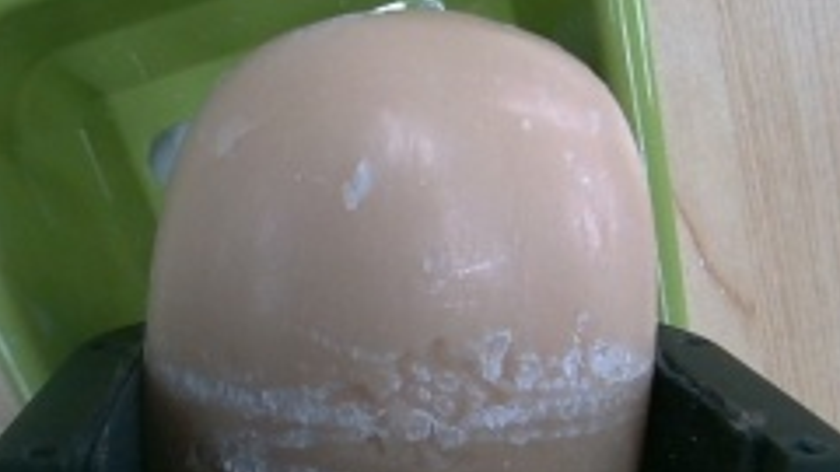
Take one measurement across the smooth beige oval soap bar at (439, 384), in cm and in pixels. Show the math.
Physical size ≈ 5.4 cm
Edges: (148, 384), (645, 384)
Apparent size = 645 - 148 = 497 px
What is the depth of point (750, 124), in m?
0.137
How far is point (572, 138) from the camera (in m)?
0.073
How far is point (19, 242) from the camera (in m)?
0.102
